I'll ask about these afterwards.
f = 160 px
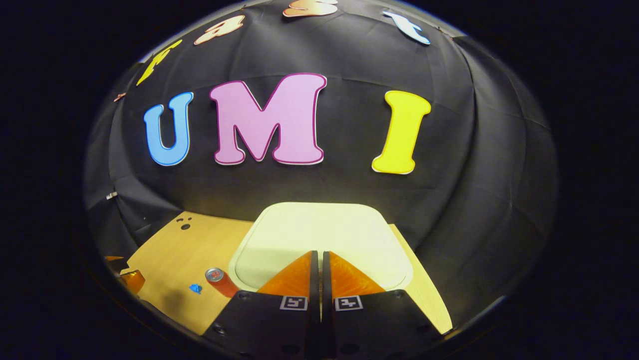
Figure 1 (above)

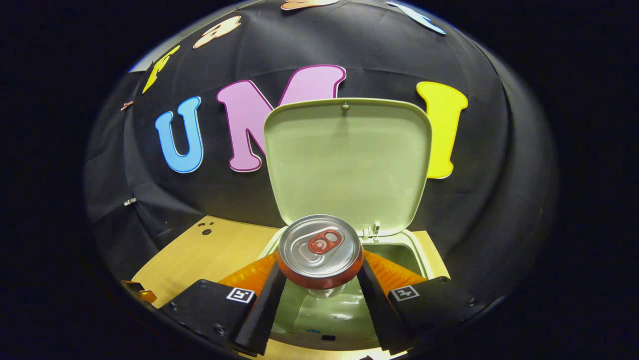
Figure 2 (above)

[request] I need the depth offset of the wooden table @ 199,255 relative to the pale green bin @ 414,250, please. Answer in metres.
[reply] Depth difference is 0.289 m.
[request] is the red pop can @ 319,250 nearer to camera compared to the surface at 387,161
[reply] Yes
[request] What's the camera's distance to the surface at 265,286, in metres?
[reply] Depth: 0.078 m.
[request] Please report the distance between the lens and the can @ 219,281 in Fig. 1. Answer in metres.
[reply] Roughly 0.245 m from the viewpoint.
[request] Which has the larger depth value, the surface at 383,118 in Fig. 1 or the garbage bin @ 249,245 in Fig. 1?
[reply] The surface at 383,118 in Fig. 1 sits farther back.
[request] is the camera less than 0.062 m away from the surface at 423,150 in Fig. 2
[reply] No
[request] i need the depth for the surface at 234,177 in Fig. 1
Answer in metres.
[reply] That's 0.489 m.
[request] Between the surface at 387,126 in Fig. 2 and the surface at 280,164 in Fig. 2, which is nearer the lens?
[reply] Should be the surface at 387,126 in Fig. 2.
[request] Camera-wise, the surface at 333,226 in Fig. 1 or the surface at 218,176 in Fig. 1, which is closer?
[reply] Should be the surface at 333,226 in Fig. 1.
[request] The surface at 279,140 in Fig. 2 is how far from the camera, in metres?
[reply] The camera is 0.174 m from the surface at 279,140 in Fig. 2.
